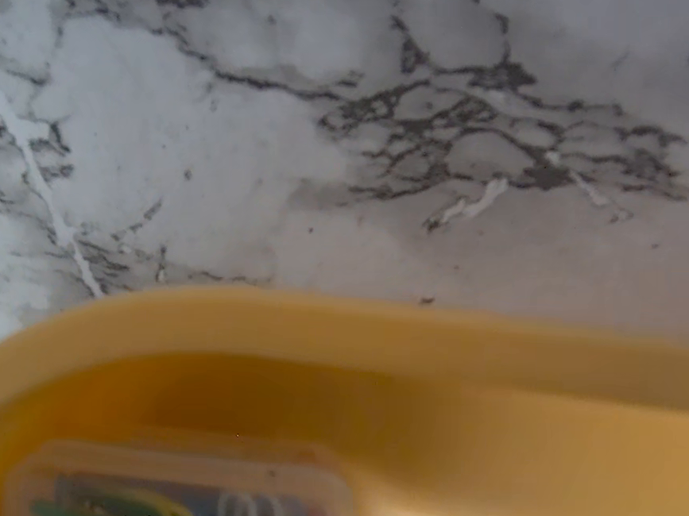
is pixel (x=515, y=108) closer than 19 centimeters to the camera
Yes.
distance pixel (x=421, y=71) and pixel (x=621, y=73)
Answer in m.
Roughly 0.033 meters.
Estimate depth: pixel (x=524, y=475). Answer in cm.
Roughly 11.4 centimeters.
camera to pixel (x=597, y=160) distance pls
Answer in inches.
Roughly 4.5 inches.
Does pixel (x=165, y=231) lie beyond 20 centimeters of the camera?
No.
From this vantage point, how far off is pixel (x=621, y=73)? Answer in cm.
Roughly 11.2 centimeters.
